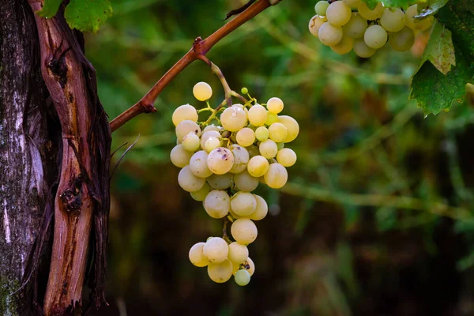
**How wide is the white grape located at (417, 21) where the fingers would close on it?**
0.015 metres

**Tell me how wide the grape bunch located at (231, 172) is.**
0.070 metres

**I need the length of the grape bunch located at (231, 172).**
0.117 metres

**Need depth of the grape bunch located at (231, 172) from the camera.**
0.473 metres

